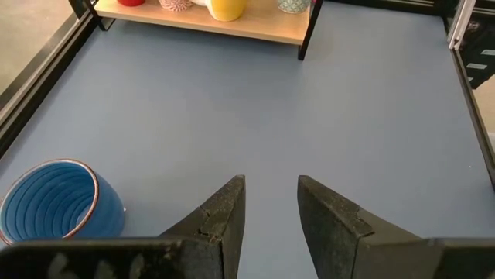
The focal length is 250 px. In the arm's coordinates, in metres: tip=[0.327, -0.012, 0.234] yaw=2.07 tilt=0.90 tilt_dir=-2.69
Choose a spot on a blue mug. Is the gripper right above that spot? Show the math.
Blue mug: pixel (57, 205)
Where the gripper would land: (248, 257)
Offset right in the picture ≈ -0.222 m
Offset up in the picture ≈ 0.047 m
Picture right, in the arm's axes = (cos(yaw), sin(yaw)) = (cos(2.07), sin(2.07)) = (-0.479, 0.878)
Picture up, in the arm's axes = (-sin(yaw), cos(yaw)) = (-0.878, -0.479)
Move = offset right · picture right + offset up · picture up = -0.222 · (-0.479, 0.878) + 0.047 · (-0.878, -0.479) = (0.065, -0.217) m
New position = tip + move = (0.327, -0.012) + (0.065, -0.217) = (0.392, -0.229) m
Distance to move = √(0.065² + (-0.217)²) = 0.227 m
Lined up (within 0.02 m)? 0.227 ≥ 0.02, so no
